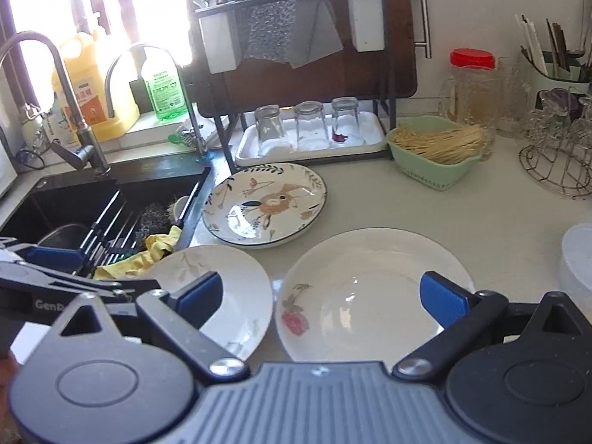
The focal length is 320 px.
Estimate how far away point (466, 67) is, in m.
0.510
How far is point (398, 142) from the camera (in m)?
0.499
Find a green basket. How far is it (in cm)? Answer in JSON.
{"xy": [437, 175], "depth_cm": 43.8}
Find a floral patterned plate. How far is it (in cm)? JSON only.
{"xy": [267, 205], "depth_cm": 47.7}
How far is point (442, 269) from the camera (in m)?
0.327
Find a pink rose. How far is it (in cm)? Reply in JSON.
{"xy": [296, 322], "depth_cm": 30.5}
